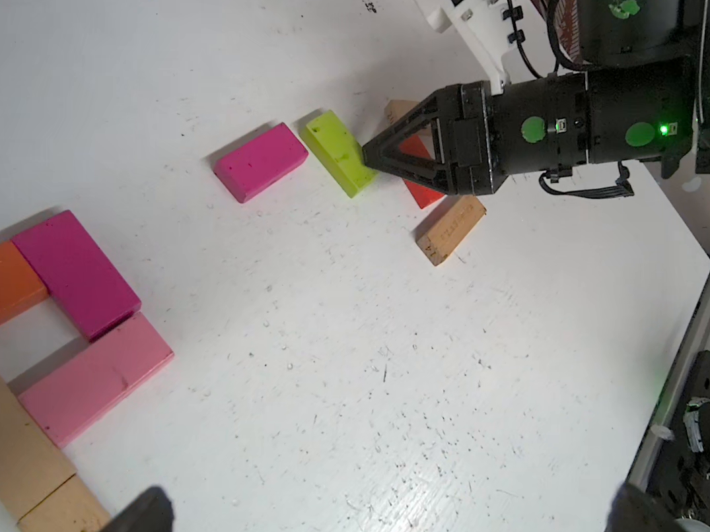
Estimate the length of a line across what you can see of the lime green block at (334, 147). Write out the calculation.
Real size: about 6.7 cm
Opposite edges: (308, 114), (366, 187)
Size in the image = sqrt((366 - 308)^2 + (187 - 114)^2) = 93 px
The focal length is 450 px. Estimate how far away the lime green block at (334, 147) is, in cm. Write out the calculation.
Distance from the camera = focal length * real size / size in the image = 450 * 6.7 / 93 = 32.4 cm
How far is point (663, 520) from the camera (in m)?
0.081
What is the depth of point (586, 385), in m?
0.402
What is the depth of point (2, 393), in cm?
19.7
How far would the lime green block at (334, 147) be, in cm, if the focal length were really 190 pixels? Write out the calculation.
Distance from the camera = focal length * real size / size in the image = 190 * 6.7 / 93 = 13.7 cm
